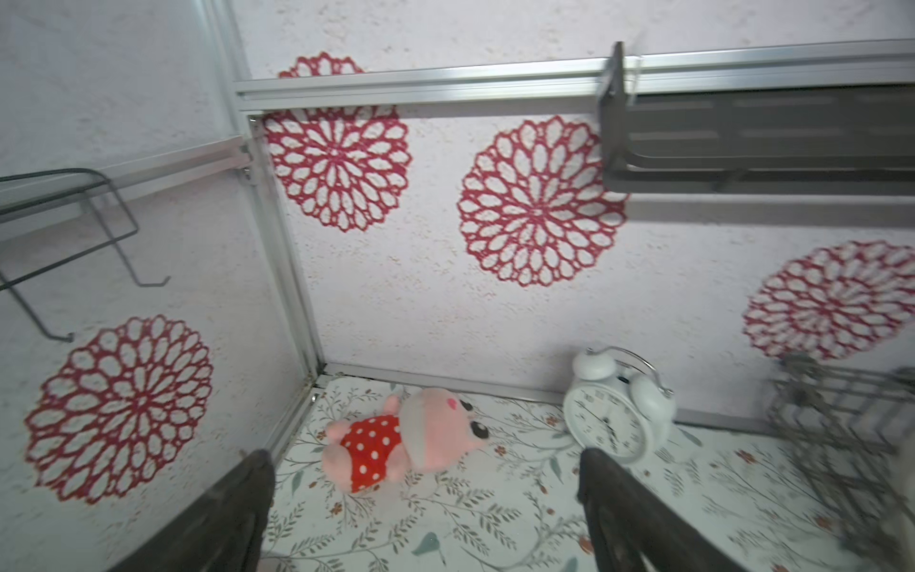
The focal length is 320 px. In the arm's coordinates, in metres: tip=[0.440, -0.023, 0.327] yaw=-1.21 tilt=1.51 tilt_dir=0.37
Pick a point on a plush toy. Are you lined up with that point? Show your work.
Plush toy: pixel (424, 434)
Going straight down, the gripper lands: below the picture
Error right in the picture ≈ -0.017 m
Error up in the picture ≈ 0.189 m
Picture right, in the arm's axes = (cos(yaw), sin(yaw)) = (cos(-1.21), sin(-1.21)) = (0.353, -0.936)
Picture up, in the arm's axes = (-sin(yaw), cos(yaw)) = (0.936, 0.353)
Move = error right · picture right + error up · picture up = -0.017 · (0.353, -0.936) + 0.189 · (0.936, 0.353) = (0.171, 0.083) m
Target = tip + move = (0.440, -0.023) + (0.171, 0.083) = (0.611, 0.060) m
Length of the move = √(0.171² + 0.083²) = 0.190 m
Lined up (within 0.02 m)? 0.190 ≥ 0.02, so no
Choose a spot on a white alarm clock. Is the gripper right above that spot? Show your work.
White alarm clock: pixel (617, 406)
Going straight down, the gripper lands: below the picture
Error right in the picture ≈ 0.216 m
Error up in the picture ≈ 0.201 m
Picture right, in the arm's axes = (cos(yaw), sin(yaw)) = (cos(-1.21), sin(-1.21)) = (0.353, -0.936)
Picture up, in the arm's axes = (-sin(yaw), cos(yaw)) = (0.936, 0.353)
Move = error right · picture right + error up · picture up = 0.216 · (0.353, -0.936) + 0.201 · (0.936, 0.353) = (0.264, -0.131) m
Target = tip + move = (0.440, -0.023) + (0.264, -0.131) = (0.704, -0.154) m
Length of the move = √(0.264² + (-0.131)²) = 0.295 m
Lined up (within 0.02 m)? 0.295 ≥ 0.02, so no
